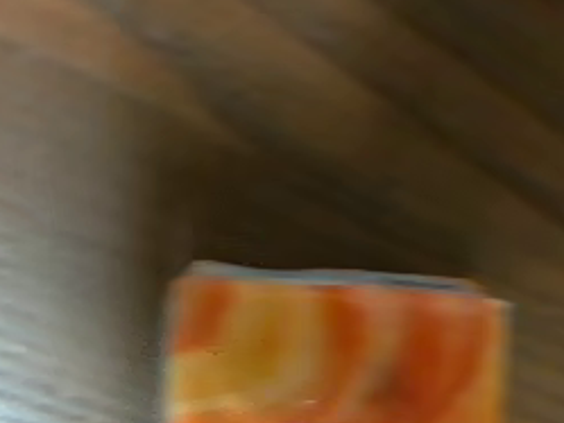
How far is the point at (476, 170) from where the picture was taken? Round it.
15 centimeters
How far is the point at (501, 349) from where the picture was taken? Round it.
15 centimeters
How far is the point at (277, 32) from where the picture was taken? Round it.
14 centimeters
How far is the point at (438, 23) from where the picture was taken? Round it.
14 centimeters
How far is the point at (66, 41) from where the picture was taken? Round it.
13 centimeters
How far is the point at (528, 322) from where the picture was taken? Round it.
15 centimeters
